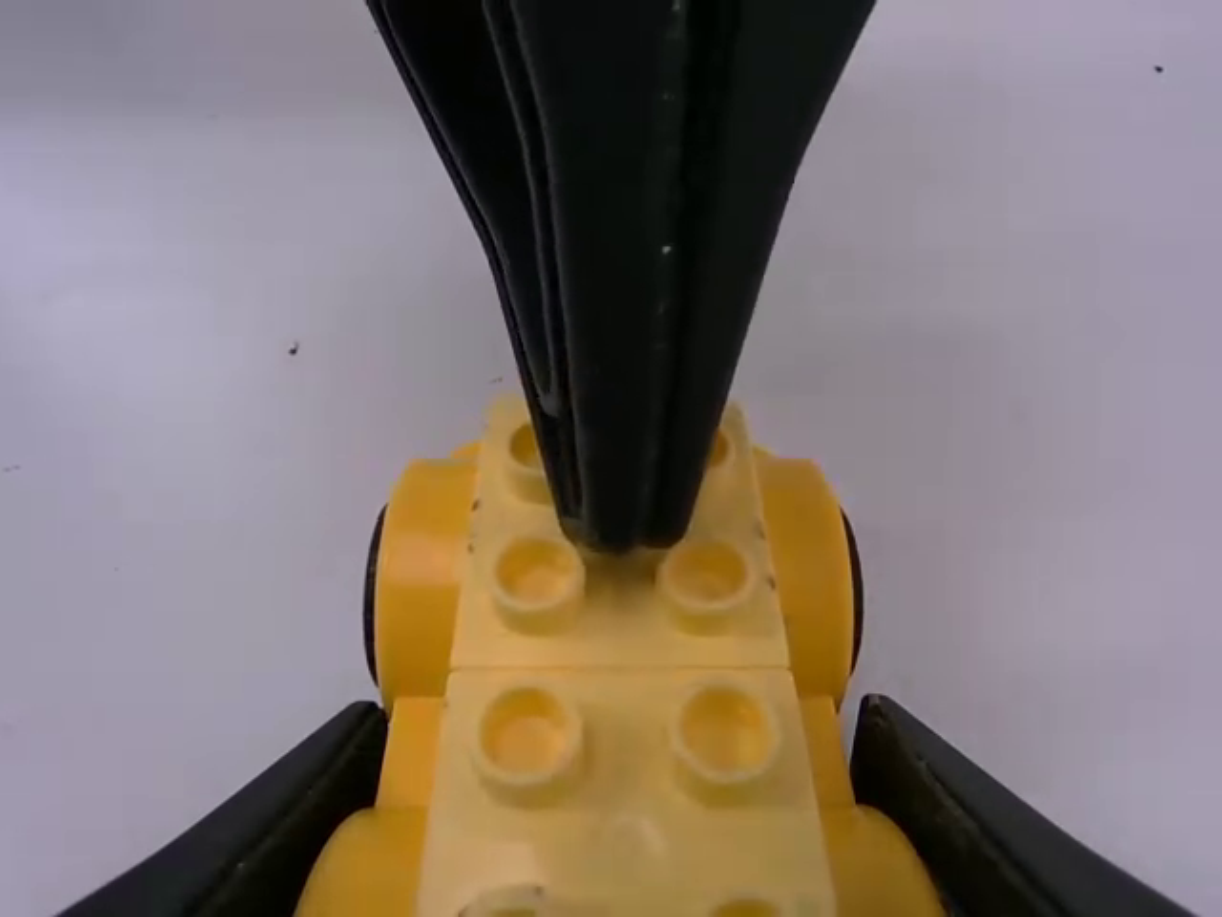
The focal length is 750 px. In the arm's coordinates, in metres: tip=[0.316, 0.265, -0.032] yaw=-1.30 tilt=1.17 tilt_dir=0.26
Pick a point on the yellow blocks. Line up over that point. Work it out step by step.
Yellow blocks: at (619, 610)
Where the gripper would land: (618, 741)
Gap right in the image ~ -0.001 m
Gap up in the image ~ 0.000 m
Image right, in the arm's axes = (cos(yaw), sin(yaw)) = (cos(-1.30), sin(-1.30)) = (0.267, -0.964)
Image up, in the arm's axes = (-sin(yaw), cos(yaw)) = (0.964, 0.267)
Move = gap right * image right + gap up * image up = -0.001 * (0.267, -0.964) + 0.000 * (0.964, 0.267) = (0.000, 0.001) m
New position = tip + move = (0.316, 0.265) + (0.000, 0.001) = (0.316, 0.266) m
Distance to move = sqrt(0.000**2 + 0.001**2) = 0.001 m
Lined up before moving (within 0.02 m)? 0.001 < 0.02, so yes
